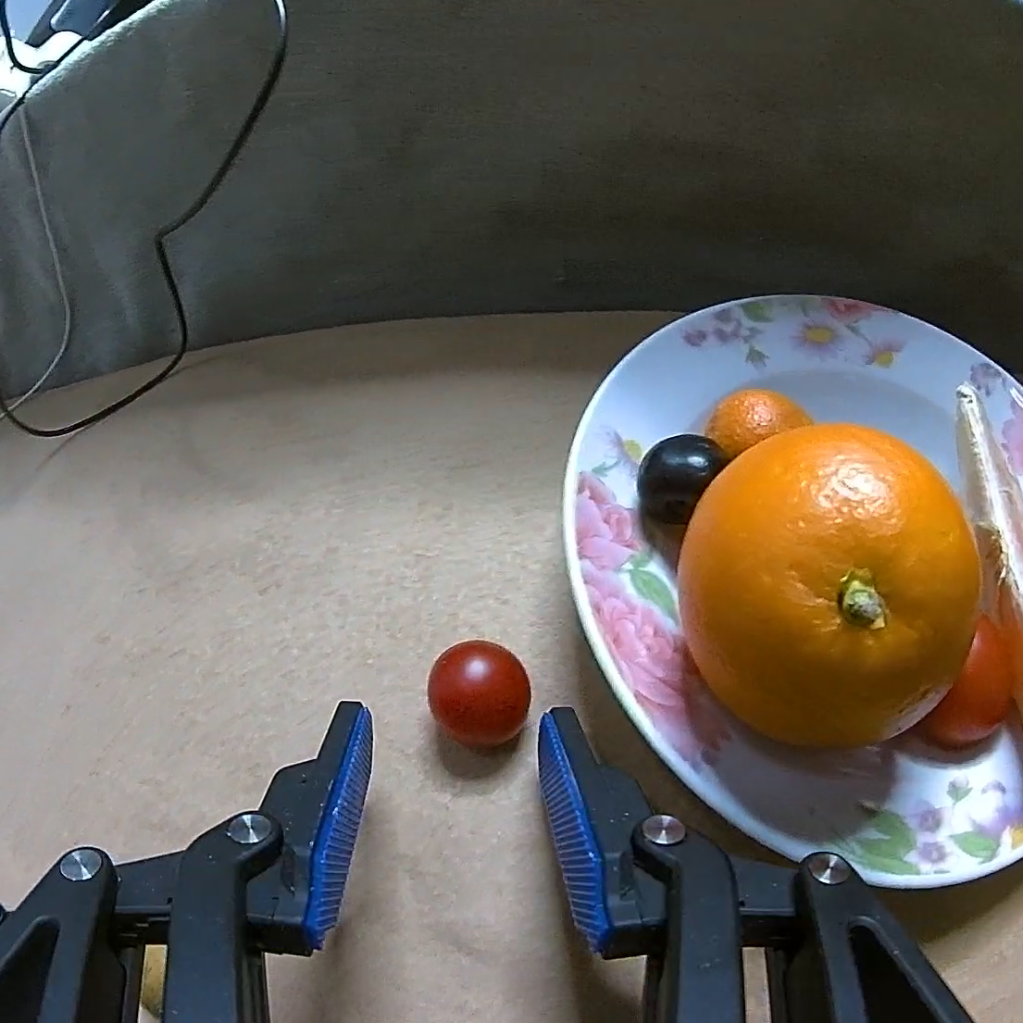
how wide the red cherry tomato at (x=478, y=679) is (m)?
0.023 metres
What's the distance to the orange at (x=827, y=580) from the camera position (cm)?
6.7 centimetres
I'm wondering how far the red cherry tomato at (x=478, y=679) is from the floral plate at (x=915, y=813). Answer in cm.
10.4 centimetres
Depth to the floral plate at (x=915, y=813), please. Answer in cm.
8.1 centimetres
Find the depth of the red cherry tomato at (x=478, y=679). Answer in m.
0.124 metres
